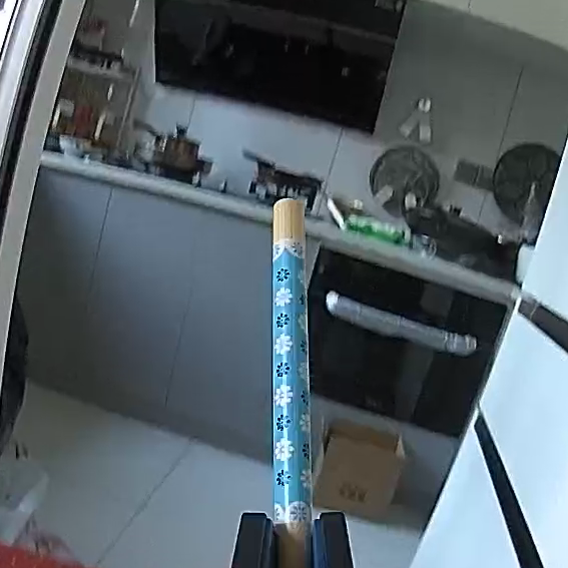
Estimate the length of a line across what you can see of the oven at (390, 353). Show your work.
Physical size: about 45.1 cm
Endpoints: (372, 414), (415, 276)
Apparent size = sqrt((415 - 372)^2 + (414 - 276)^2) = 145 px
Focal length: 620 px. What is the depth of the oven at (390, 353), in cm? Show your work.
Distance from the camera = focal length * physical size / apparent size = 620 * 45.1 / 145 = 192.8 cm
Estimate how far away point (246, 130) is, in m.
2.241
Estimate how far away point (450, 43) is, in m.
2.022
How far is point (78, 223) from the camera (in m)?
1.905
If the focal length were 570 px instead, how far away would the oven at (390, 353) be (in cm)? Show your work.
Distance from the camera = focal length * physical size / apparent size = 570 * 45.1 / 145 = 177.3 cm
